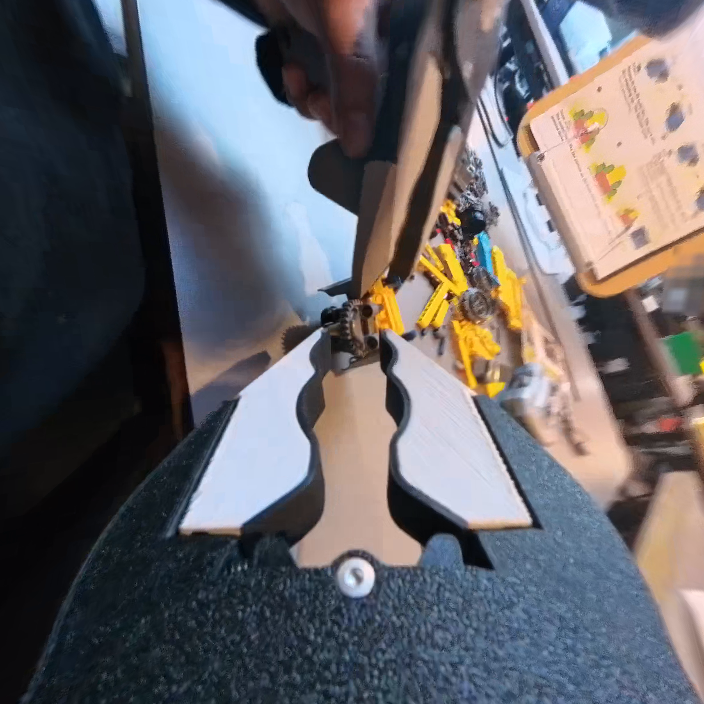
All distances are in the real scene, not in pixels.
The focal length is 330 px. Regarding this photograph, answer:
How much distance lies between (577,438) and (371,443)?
39.4 cm

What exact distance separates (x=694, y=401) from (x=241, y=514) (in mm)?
4312

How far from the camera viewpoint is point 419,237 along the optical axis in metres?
0.196

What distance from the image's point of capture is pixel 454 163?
0.200 meters

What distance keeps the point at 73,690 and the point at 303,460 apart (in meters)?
0.046

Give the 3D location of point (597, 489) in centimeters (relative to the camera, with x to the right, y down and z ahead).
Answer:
(36.1, 20.3, 46.8)

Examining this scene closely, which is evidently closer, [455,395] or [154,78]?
[455,395]

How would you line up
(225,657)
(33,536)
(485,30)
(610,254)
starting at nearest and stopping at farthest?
1. (225,657)
2. (33,536)
3. (485,30)
4. (610,254)

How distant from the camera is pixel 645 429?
2.816m

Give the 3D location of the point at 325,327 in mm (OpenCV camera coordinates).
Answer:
(-14, -12, 172)

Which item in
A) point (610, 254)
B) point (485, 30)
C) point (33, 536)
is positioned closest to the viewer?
point (33, 536)

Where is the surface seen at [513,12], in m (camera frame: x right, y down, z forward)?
(0.904, -1.894, 1.918)

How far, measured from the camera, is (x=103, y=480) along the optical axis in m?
0.130

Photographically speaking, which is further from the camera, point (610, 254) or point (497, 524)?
point (610, 254)

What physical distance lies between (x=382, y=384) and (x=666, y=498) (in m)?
0.508

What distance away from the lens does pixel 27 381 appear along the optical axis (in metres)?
0.091

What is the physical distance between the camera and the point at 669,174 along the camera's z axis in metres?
0.521

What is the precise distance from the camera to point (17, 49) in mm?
93

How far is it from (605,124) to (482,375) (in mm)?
498

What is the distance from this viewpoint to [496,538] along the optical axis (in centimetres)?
5.9

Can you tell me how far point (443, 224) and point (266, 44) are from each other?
0.249 metres

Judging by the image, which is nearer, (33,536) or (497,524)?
(497,524)

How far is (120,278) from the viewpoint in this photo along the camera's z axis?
0.451 ft
